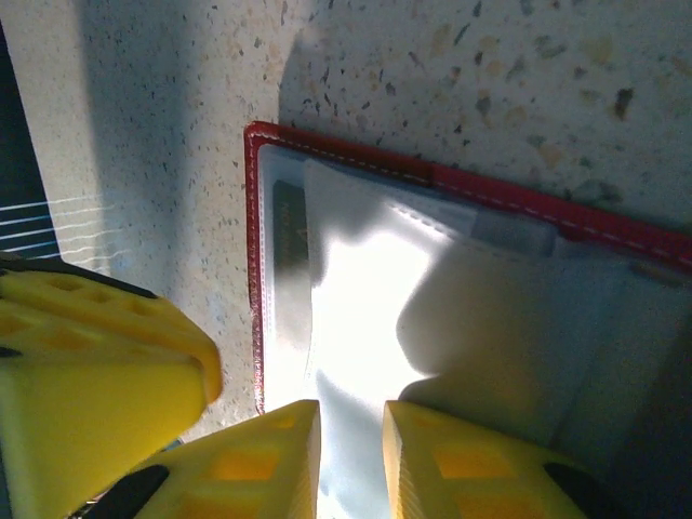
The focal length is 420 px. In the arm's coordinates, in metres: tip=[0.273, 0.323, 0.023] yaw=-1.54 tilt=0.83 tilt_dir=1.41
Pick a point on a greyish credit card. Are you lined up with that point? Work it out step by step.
Greyish credit card: pixel (292, 305)
Going straight down, the gripper lands at: (381, 403)
Offset right in the picture ≈ -0.037 m
Offset up in the picture ≈ 0.014 m
Picture right, in the arm's axes = (cos(yaw), sin(yaw)) = (cos(-1.54), sin(-1.54)) = (0.031, -1.000)
Picture up, in the arm's axes = (-sin(yaw), cos(yaw)) = (1.000, 0.031)
Move = offset right × picture right + offset up × picture up = -0.037 × (0.031, -1.000) + 0.014 × (1.000, 0.031) = (0.013, 0.037) m
Target = tip + move = (0.273, 0.323) + (0.013, 0.037) = (0.286, 0.360) m
Distance to move = √(0.013² + 0.037²) = 0.039 m
Lined up (within 0.02 m)? 0.039 ≥ 0.02, so no
